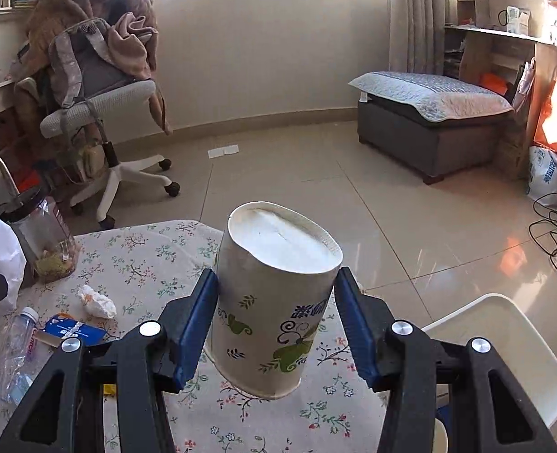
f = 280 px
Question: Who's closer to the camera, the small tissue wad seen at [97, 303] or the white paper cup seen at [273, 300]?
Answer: The white paper cup.

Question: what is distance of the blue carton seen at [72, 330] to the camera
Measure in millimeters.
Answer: 276 mm.

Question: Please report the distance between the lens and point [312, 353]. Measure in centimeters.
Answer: 27.7 cm.

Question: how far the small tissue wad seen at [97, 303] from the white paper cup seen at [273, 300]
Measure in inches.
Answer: 13.6 in.

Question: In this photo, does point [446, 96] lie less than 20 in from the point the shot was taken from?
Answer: No.

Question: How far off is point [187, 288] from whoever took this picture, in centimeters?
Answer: 38.2 cm.

